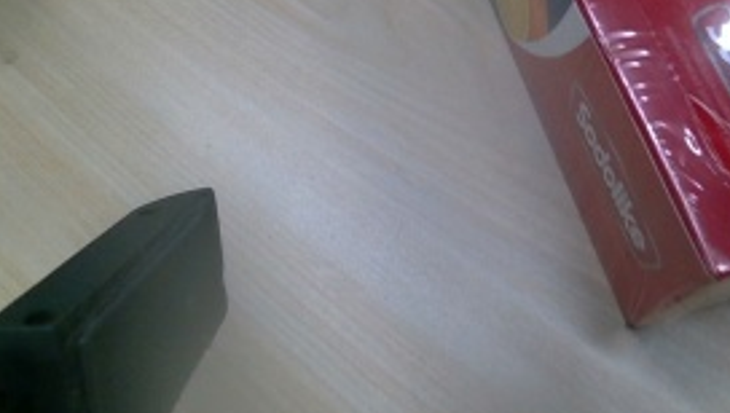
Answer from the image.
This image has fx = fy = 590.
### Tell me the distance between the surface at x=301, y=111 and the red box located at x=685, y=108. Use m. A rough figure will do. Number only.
0.12

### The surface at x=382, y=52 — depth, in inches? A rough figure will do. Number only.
8

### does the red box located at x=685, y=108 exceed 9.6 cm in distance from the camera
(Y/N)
Y

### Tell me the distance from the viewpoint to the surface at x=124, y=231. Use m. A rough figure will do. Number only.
0.08

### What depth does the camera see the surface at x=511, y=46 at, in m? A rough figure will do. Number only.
0.19

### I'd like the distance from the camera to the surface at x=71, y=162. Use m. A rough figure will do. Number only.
0.19

